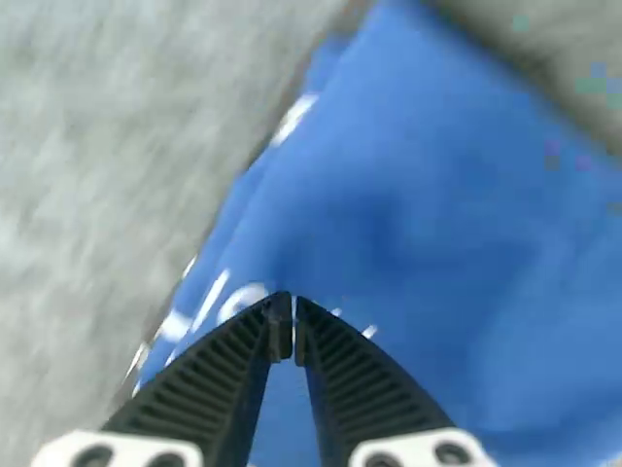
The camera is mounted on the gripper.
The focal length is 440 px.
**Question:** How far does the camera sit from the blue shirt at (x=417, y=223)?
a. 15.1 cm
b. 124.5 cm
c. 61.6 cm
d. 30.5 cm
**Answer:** a

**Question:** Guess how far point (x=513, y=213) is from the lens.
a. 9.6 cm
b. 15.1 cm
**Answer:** b

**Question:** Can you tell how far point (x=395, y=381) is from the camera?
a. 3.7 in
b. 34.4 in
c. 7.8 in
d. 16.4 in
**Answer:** a

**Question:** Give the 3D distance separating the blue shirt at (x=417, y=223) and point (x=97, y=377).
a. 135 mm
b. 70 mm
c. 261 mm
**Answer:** a

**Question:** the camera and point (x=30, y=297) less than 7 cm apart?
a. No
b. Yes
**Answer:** a

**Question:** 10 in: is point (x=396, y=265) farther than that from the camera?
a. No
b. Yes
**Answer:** a

